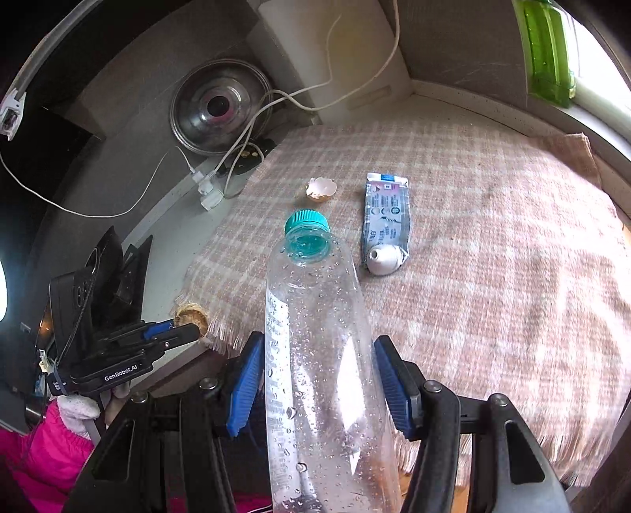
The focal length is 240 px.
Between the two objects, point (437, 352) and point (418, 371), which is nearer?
point (418, 371)

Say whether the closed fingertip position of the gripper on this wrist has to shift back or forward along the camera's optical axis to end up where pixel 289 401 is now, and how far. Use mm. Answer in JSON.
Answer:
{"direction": "back", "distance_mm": 43}

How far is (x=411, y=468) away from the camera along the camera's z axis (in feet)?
0.448

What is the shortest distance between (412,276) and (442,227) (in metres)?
0.076

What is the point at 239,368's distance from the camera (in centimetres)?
8.6

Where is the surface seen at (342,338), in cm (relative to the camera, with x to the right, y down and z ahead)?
(1.1, 2.9, 10.6)

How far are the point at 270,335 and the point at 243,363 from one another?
21 millimetres

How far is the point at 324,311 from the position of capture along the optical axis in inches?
4.53

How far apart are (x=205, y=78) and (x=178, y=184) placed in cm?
34.9

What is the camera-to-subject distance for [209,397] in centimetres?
6.9

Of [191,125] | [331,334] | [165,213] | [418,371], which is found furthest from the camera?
[165,213]

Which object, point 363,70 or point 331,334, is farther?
point 363,70

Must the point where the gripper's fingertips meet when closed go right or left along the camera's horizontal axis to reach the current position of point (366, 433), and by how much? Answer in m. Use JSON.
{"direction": "right", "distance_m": 0.017}

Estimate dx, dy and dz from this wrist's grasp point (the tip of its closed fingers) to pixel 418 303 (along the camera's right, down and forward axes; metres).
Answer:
(0.089, -0.010, 0.077)

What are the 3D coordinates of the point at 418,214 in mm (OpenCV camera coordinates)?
(121, -73, 272)

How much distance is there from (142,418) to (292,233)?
0.130m

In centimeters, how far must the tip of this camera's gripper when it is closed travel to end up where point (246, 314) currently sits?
19.2

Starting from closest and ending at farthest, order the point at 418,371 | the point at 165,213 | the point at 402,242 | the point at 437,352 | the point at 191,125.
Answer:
the point at 418,371 → the point at 437,352 → the point at 402,242 → the point at 191,125 → the point at 165,213

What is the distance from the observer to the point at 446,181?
0.920 ft

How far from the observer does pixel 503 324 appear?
0.523ft

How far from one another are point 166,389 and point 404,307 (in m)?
0.500

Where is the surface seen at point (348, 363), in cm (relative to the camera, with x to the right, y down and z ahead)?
(1.2, 3.8, 9.8)

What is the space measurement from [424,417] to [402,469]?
13.6cm

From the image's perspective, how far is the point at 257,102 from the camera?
1.773 feet

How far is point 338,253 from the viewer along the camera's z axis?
0.141 meters

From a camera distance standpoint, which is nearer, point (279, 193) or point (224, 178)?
point (279, 193)

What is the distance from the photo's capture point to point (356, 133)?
42.2 cm
